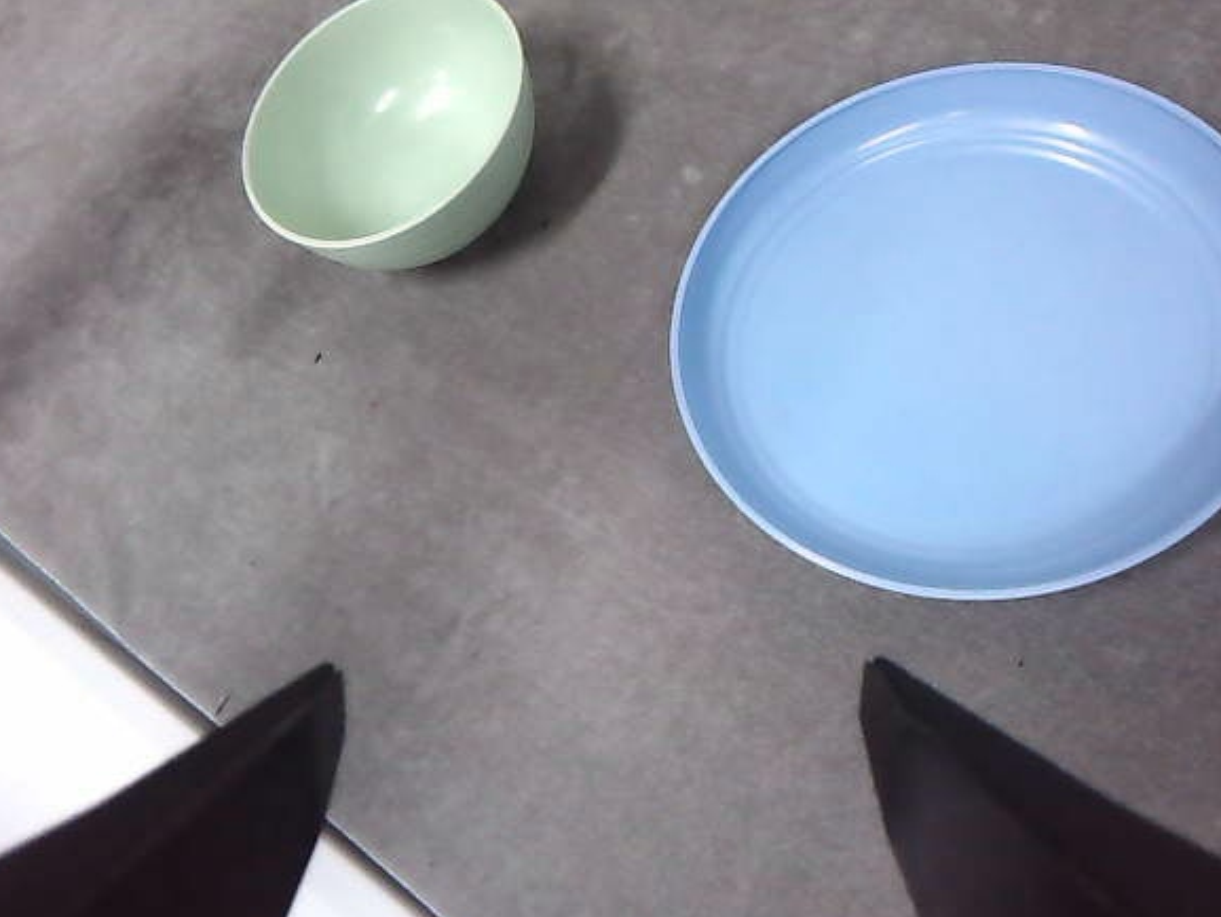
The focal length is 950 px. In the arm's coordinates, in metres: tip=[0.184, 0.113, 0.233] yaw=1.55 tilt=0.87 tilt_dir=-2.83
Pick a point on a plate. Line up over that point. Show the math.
Plate: at (974, 332)
Spot straight below the gripper: (844, 826)
Gap right in the image ≈ 0.065 m
Gap up in the image ≈ 0.164 m
Image right, in the arm's axes = (cos(yaw), sin(yaw)) = (cos(1.55), sin(1.55)) = (0.021, 1.000)
Image up, in the arm's axes = (-sin(yaw), cos(yaw)) = (-1.000, 0.021)
Move = gap right × image right + gap up × image up = 0.065 × (0.021, 1.000) + 0.164 × (-1.000, 0.021) = (-0.163, 0.068) m
New position = tip + move = (0.184, 0.113) + (-0.163, 0.068) = (0.021, 0.181) m
Distance to move = √((-0.163)² + 0.068²) = 0.177 m
Lined up before moving (within 0.02 m)? 0.177 ≥ 0.02, so no
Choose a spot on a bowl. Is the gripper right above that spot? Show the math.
Bowl: at (389, 123)
Spot straight below the gripper: (844, 826)
Gap right in the image ≈ -0.180 m
Gap up in the image ≈ 0.322 m
Image right, in the arm's axes = (cos(yaw), sin(yaw)) = (cos(1.55), sin(1.55)) = (0.021, 1.000)
Image up, in the arm's axes = (-sin(yaw), cos(yaw)) = (-1.000, 0.021)
Move = gap right × image right + gap up × image up = -0.180 × (0.021, 1.000) + 0.322 × (-1.000, 0.021) = (-0.326, -0.173) m
New position = tip + move = (0.184, 0.113) + (-0.326, -0.173) = (-0.142, -0.060) m
Distance to move = √((-0.326)² + (-0.173)²) = 0.369 m
Lined up (within 0.02 m)? 0.369 ≥ 0.02, so no
